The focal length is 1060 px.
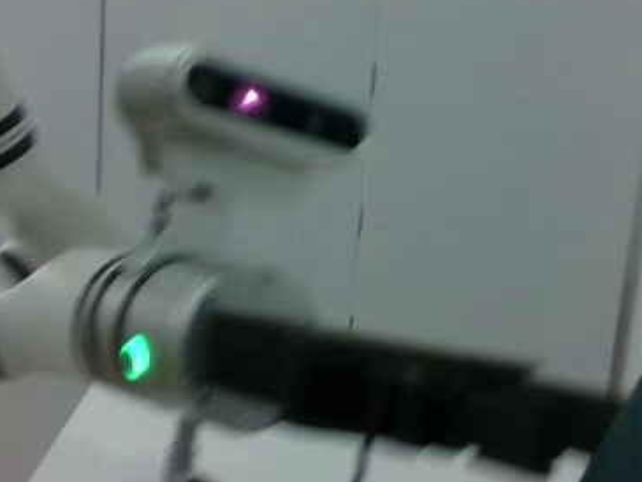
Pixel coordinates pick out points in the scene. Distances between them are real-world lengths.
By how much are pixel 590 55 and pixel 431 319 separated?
0.403 m

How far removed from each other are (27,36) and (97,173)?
203 millimetres

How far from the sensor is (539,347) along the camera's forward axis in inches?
56.37

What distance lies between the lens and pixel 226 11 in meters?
1.378

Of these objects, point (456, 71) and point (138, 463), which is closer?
point (138, 463)

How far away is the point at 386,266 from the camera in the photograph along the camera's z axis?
144.4 cm

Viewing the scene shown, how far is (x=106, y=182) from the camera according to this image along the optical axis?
150.1 centimetres

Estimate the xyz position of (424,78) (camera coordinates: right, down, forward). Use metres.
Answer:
(0.132, -0.207, 1.358)

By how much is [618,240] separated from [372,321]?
0.347m

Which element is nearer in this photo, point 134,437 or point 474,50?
point 134,437

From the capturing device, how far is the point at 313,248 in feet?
4.816

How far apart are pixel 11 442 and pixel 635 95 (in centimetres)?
104.7

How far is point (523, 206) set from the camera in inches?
54.39

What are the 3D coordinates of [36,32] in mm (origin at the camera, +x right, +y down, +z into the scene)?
(-378, -277, 1438)

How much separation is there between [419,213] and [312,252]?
16.5cm

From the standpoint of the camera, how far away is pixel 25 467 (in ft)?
5.408

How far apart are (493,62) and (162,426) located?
83.0 cm

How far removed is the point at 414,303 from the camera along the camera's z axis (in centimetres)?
144.9

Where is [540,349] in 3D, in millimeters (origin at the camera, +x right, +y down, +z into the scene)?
(298, 147, 1433)

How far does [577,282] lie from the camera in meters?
1.398
